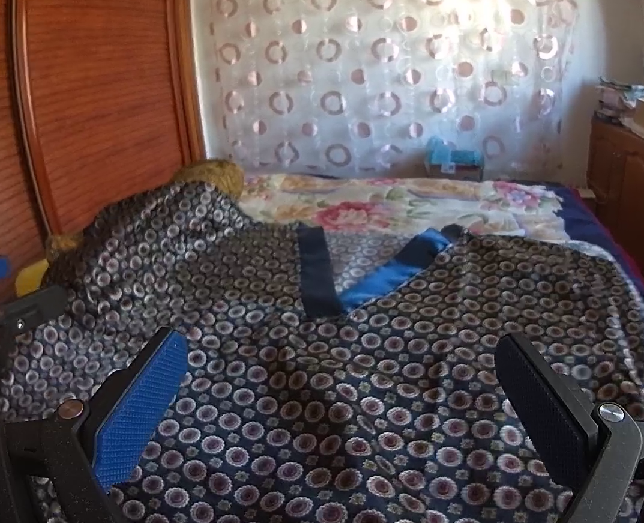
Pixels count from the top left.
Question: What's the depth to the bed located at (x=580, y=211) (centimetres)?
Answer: 104.4 centimetres, roughly.

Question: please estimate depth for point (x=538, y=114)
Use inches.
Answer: 65.0 inches.

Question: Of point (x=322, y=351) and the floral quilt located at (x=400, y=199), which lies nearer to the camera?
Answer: Looks like point (x=322, y=351).

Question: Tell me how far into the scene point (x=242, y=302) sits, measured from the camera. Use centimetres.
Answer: About 33.3 centimetres.

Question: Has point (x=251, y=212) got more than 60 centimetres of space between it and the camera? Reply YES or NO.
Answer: YES

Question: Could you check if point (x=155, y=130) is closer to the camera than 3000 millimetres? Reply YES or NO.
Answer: YES

